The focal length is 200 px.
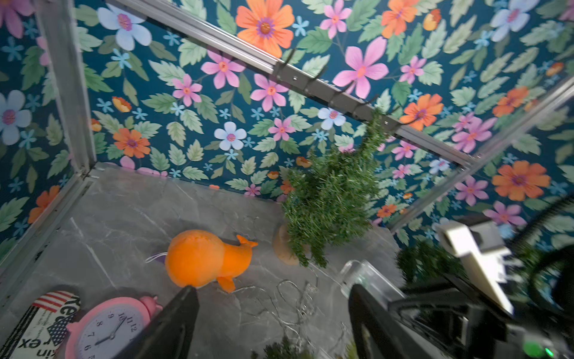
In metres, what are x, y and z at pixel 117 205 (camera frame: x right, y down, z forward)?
(-0.393, 0.056, 0.493)

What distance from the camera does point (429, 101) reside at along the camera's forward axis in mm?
572

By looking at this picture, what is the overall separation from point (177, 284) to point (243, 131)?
376 mm

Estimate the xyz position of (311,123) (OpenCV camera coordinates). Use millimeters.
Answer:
(96, -155, 577)

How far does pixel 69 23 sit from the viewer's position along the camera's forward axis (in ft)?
1.231

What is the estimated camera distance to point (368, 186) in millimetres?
428

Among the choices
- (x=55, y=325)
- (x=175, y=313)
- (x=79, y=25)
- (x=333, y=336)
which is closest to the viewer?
(x=175, y=313)

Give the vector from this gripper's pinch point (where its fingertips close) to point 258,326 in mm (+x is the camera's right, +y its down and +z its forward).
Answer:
(-41, 255, 353)

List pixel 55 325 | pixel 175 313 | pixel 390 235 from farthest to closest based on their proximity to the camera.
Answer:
pixel 390 235
pixel 55 325
pixel 175 313

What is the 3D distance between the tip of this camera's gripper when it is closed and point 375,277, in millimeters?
217

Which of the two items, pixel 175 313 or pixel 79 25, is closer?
pixel 175 313

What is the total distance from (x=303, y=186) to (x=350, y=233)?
0.473ft

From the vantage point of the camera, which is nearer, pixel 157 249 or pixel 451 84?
pixel 157 249

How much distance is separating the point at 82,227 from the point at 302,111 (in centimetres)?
57.1

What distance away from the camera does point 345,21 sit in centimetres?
42.6

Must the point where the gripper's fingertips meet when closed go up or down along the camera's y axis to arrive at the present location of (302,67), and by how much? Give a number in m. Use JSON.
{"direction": "up", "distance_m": 0.302}

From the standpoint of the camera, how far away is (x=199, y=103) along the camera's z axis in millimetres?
499

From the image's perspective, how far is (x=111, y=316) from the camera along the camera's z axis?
33.6cm

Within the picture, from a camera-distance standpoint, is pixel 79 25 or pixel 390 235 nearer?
pixel 79 25

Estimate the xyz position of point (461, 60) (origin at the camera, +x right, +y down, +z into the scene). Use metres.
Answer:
(0.468, -0.285, 0.508)

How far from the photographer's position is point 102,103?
0.468m

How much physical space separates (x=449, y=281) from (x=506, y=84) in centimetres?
65.2

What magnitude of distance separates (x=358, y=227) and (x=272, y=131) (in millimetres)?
329

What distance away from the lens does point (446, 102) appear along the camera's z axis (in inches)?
22.84

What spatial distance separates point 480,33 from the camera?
0.471m

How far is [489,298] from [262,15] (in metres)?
0.539

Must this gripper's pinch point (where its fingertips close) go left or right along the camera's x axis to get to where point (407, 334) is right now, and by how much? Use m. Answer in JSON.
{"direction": "right", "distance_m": 0.042}
